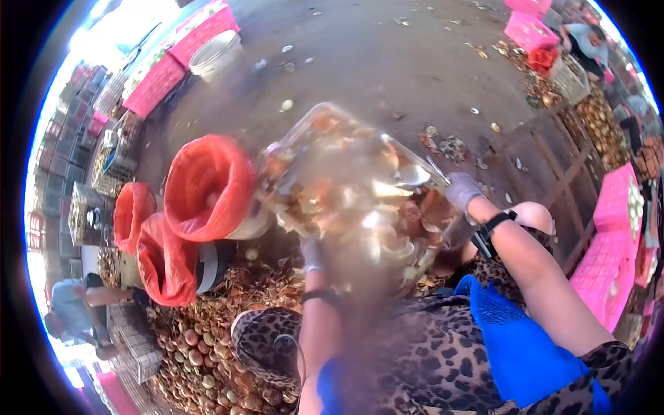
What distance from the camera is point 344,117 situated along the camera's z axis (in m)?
0.58

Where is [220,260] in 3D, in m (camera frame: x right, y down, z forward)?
(-0.495, 0.175, 0.684)

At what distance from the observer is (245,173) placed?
513mm

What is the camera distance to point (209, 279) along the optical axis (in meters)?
0.63

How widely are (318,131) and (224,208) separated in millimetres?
322

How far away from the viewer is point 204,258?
58.0 cm

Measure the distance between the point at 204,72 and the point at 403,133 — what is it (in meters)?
0.99

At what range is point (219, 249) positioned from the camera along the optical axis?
68.3 cm

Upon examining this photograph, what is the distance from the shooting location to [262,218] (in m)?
0.70

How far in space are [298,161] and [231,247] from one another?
47.2 centimetres

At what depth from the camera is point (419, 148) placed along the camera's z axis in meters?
0.81

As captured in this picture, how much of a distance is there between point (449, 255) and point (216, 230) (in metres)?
0.64

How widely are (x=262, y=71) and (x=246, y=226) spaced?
0.94 m

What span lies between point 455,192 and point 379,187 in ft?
0.57

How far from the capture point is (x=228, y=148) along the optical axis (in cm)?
48.7

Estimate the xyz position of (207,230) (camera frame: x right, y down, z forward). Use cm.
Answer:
(-36.1, 4.0, 44.8)

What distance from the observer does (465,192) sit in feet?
1.34

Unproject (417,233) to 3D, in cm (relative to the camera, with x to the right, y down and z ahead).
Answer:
(16.6, 4.8, 51.1)
